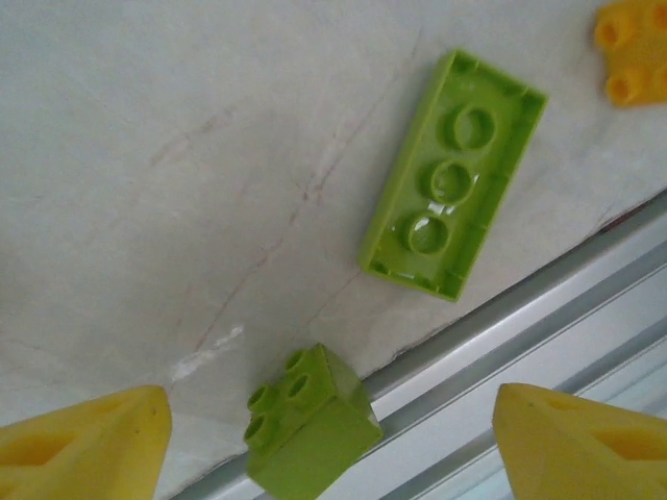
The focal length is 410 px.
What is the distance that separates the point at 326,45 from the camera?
11.0 cm

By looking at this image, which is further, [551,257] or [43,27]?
[551,257]

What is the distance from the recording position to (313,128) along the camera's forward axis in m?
0.12

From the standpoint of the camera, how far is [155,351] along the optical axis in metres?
0.12

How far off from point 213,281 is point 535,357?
114 millimetres

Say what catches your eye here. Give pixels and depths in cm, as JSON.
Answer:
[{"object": "small green brick", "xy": [311, 427], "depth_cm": 10.1}, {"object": "table", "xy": [157, 156], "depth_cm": 10.9}, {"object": "long green brick", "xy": [455, 175], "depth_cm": 11.6}]

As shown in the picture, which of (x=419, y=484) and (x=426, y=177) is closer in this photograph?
(x=426, y=177)

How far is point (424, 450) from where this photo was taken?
0.476ft

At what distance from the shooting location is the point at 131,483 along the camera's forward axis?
0.251ft

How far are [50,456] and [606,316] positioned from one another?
0.17m

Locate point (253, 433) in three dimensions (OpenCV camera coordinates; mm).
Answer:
(-20, 49, 110)

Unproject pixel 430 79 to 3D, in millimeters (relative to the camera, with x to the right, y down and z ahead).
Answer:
(30, -50, 118)

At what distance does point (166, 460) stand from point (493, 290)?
4.78 inches

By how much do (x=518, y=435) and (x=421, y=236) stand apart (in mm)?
57

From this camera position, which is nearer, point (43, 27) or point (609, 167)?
point (43, 27)

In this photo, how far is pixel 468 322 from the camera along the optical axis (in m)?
0.14

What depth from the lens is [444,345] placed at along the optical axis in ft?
0.45

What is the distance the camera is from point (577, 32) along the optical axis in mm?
122
